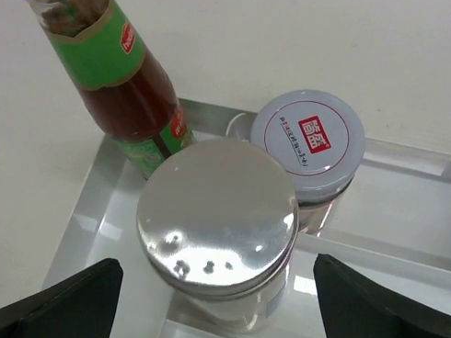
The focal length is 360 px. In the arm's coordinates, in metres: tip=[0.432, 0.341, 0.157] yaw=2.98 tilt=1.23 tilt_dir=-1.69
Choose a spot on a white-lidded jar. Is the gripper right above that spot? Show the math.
White-lidded jar: pixel (310, 129)
Where the gripper would land: (216, 264)
Offset right in the image ≈ 0.046 m
Offset up in the image ≈ 0.077 m
Image right, in the arm's axes = (cos(yaw), sin(yaw)) = (cos(2.98), sin(2.98)) = (-0.987, 0.161)
Image up, in the arm's axes = (-sin(yaw), cos(yaw)) = (-0.161, -0.987)
Move = offset right × image right + offset up × image up = 0.046 × (-0.987, 0.161) + 0.077 × (-0.161, -0.987) = (-0.058, -0.069) m
New position = tip + move = (0.432, 0.341) + (-0.058, -0.069) = (0.374, 0.272) m
Length of the move = √((-0.058)² + (-0.069)²) = 0.090 m
Lined up (within 0.02 m)? 0.090 ≥ 0.02, so no
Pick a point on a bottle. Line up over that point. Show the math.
Bottle: pixel (126, 90)
Where the gripper would land: (216, 264)
Offset right in the image ≈ -0.048 m
Offset up in the image ≈ 0.094 m
Image right, in the arm's axes = (cos(yaw), sin(yaw)) = (cos(2.98), sin(2.98)) = (-0.987, 0.161)
Image up, in the arm's axes = (-sin(yaw), cos(yaw)) = (-0.161, -0.987)
Move = offset right × image right + offset up × image up = -0.048 × (-0.987, 0.161) + 0.094 × (-0.161, -0.987) = (0.032, -0.101) m
New position = tip + move = (0.432, 0.341) + (0.032, -0.101) = (0.464, 0.240) m
Length of the move = √(0.032² + (-0.101)²) = 0.106 m
Lined up already (within 0.02 m)? 0.106 ≥ 0.02, so no
